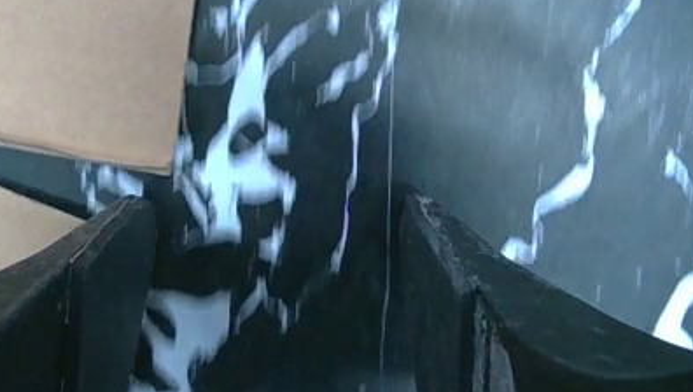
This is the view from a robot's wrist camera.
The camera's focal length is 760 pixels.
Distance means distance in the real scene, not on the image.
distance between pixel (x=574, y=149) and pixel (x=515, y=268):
5 cm.
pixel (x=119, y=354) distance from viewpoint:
12 cm.
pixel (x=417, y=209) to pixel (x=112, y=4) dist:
7 cm.
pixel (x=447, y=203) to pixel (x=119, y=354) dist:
7 cm.
